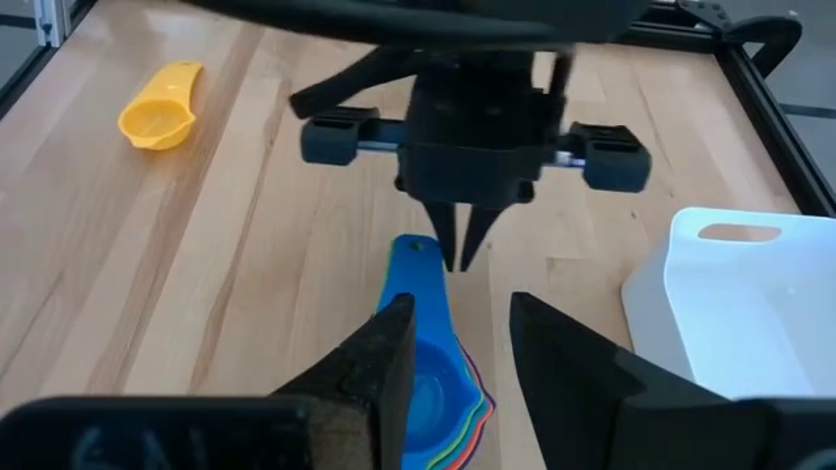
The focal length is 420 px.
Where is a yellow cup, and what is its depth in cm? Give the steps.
Pixel: (161, 115)
Opposite edges: (131, 100), (191, 108)
Apparent size = sqrt((191 - 131)**2 + (108 - 100)**2) = 61 px
Physical size ~ 5.0 cm
Depth = focal length * physical size / apparent size = 420 * 5.0 / 61 = 34.4 cm
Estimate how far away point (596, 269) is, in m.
0.335
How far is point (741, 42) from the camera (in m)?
0.497
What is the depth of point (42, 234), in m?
0.304
